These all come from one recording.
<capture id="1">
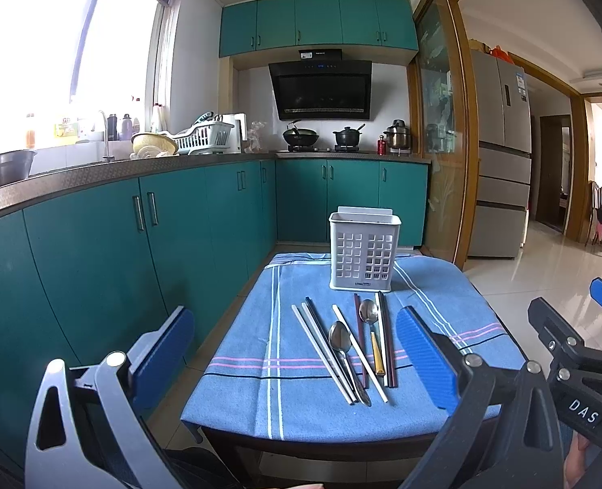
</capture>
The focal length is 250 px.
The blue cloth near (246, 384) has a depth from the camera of 0.3m.
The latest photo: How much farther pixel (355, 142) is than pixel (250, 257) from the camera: 0.5m.
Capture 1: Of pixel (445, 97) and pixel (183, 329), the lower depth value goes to pixel (183, 329).
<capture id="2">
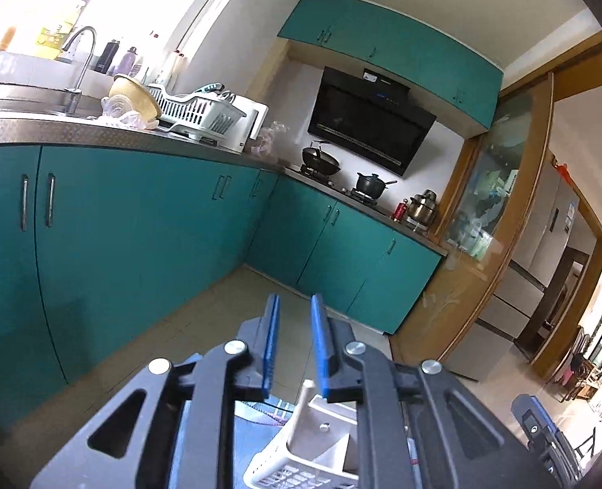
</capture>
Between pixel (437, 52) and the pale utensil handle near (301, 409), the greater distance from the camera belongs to pixel (437, 52).
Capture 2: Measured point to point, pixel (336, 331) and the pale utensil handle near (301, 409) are 0.2m apart.
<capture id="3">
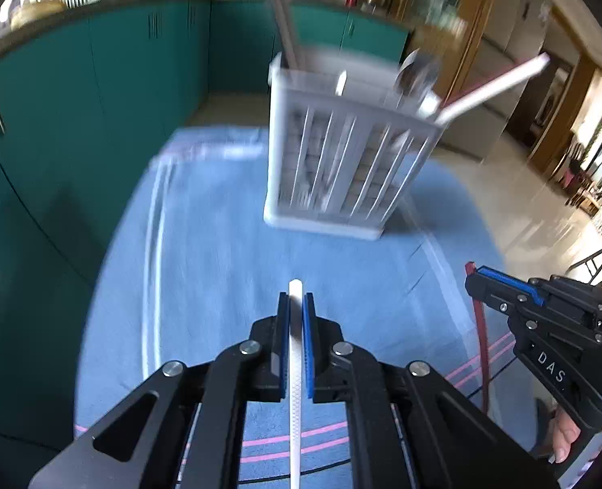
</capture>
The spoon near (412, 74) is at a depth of 0.2m.
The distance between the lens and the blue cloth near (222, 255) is 0.2m.
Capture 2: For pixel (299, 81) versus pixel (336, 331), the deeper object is pixel (299, 81).
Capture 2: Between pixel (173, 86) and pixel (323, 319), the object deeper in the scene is pixel (173, 86).
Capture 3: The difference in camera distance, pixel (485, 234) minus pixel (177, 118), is -0.7m.
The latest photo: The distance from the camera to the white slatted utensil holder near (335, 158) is 0.2m.
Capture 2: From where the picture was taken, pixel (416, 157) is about 1.9m away.
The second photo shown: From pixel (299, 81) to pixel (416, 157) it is 1.3m.
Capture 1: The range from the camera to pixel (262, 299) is 0.5m.
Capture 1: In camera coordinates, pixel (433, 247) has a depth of 1.8m.
